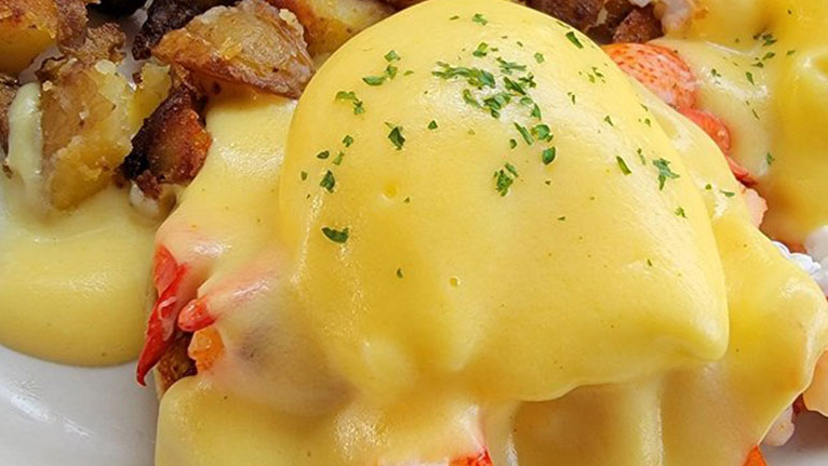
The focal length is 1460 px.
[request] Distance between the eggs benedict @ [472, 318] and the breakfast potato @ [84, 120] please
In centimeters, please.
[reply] Approximately 7.2 centimeters
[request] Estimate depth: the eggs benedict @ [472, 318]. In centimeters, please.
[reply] Approximately 19.5 centimeters
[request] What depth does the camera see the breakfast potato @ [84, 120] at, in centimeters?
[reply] Approximately 22.3 centimeters
